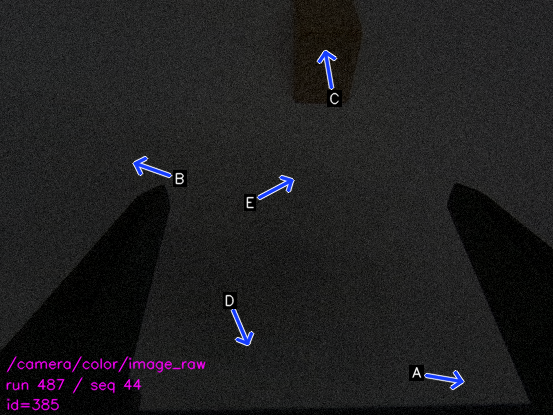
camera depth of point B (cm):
17.1
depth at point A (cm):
19.6
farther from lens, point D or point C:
point D
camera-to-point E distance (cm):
17.5
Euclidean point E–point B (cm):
7.1
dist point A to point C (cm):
18.2
